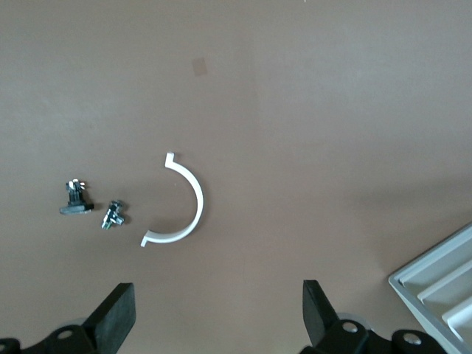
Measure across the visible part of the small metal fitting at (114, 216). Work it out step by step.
Physical size ≈ 5.5 cm
Edges: (110, 227), (121, 203)
Size in the image = sqrt((121 - 110)^2 + (227 - 203)^2) = 26 px
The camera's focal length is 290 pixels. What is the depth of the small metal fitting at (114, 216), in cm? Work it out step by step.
Distance = focal length * physical size / size in the image = 290 * 5.5 / 26 = 61.3 cm
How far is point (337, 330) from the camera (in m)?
0.10
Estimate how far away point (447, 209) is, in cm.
56.0
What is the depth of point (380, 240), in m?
0.58
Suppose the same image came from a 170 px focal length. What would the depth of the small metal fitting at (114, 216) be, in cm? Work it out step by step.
Distance = focal length * physical size / size in the image = 170 * 5.5 / 26 = 36.0 cm
